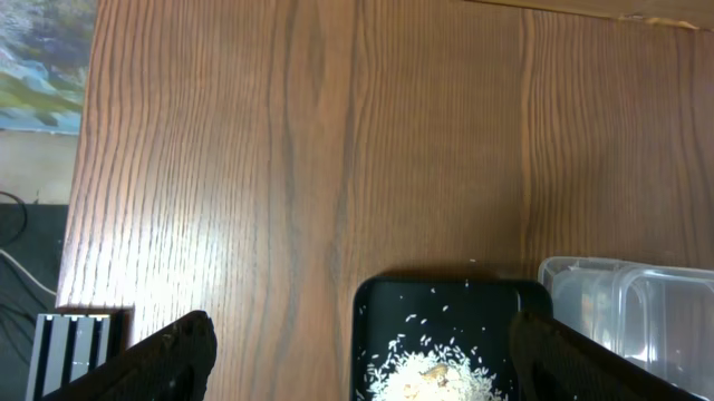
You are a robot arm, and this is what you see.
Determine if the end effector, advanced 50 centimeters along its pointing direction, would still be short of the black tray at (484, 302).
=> nope
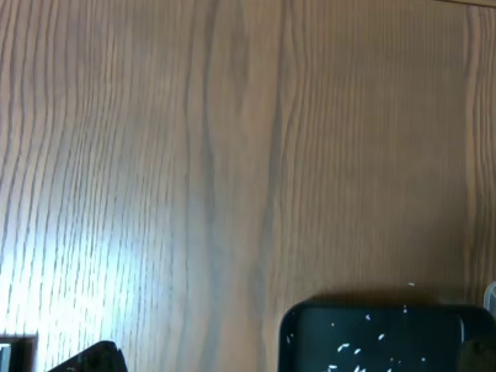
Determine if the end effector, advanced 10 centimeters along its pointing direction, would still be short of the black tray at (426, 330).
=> yep
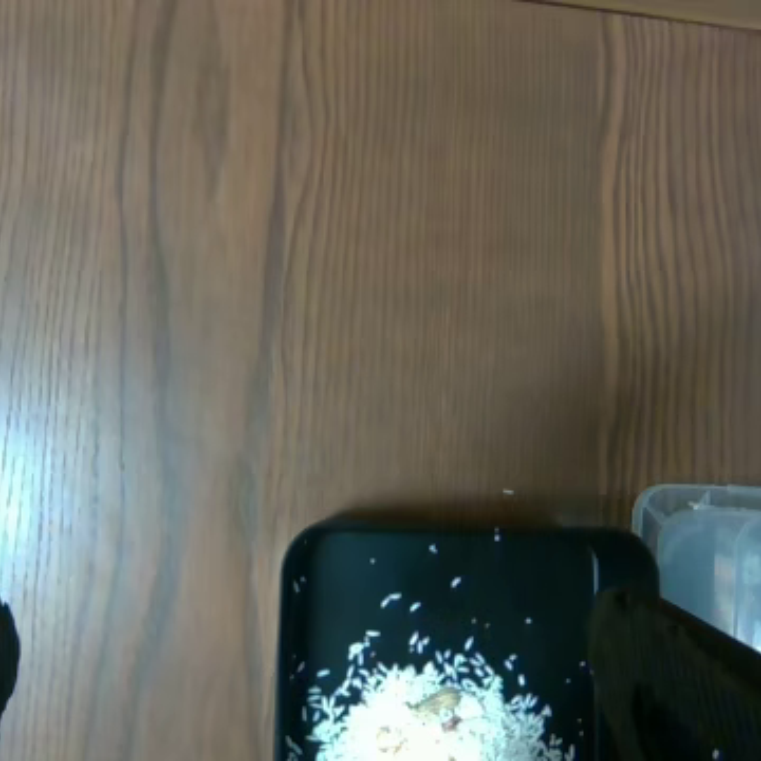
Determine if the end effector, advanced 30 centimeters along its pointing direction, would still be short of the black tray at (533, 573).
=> nope
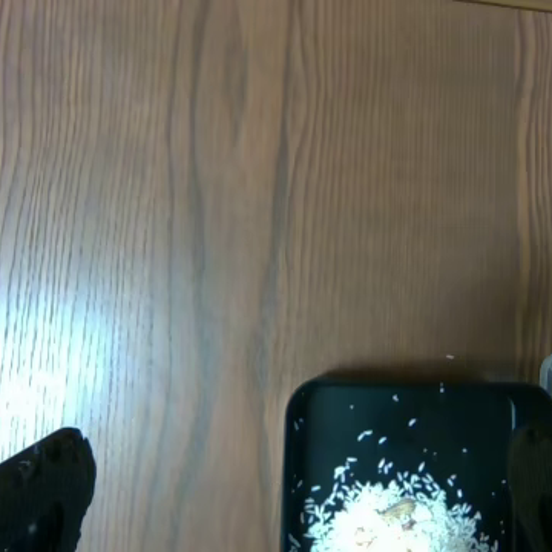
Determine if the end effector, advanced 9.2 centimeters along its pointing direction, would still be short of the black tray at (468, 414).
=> yep
